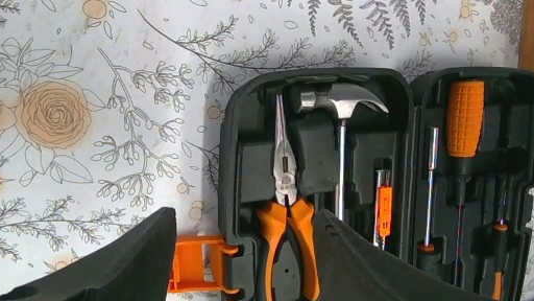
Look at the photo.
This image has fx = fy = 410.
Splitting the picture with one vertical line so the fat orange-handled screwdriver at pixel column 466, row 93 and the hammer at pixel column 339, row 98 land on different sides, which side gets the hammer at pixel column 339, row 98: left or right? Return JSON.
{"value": "left"}

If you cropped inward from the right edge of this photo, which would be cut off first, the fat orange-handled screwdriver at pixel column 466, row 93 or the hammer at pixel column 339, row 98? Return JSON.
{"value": "the fat orange-handled screwdriver"}

